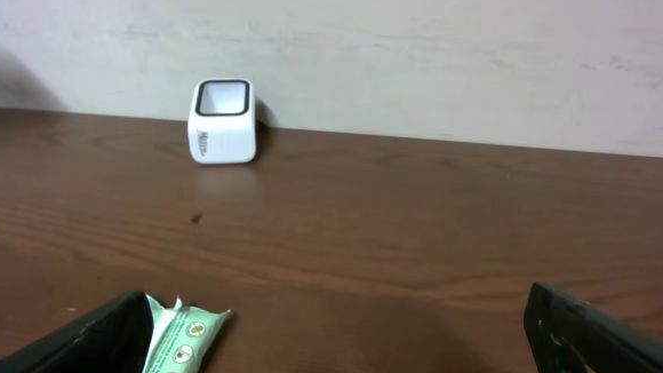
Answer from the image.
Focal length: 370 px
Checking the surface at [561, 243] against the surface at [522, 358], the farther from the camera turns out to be the surface at [561, 243].
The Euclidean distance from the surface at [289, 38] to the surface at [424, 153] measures 262 mm.
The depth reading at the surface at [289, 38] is 546 mm.
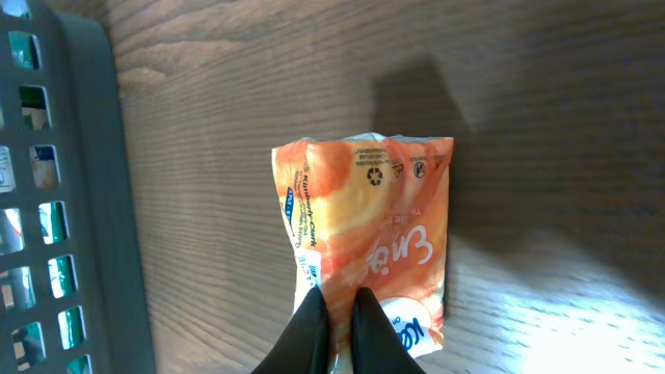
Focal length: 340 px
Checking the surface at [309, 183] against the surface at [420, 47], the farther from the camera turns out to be the surface at [420, 47].
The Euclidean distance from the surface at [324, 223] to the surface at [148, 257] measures 236 mm.
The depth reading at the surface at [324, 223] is 79 mm.
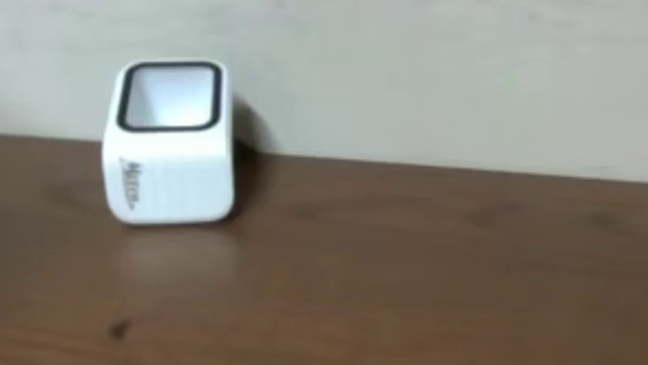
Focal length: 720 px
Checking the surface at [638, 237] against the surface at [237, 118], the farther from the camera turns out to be the surface at [237, 118].
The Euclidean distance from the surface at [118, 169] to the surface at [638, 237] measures 361 mm.
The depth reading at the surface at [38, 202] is 555 mm.
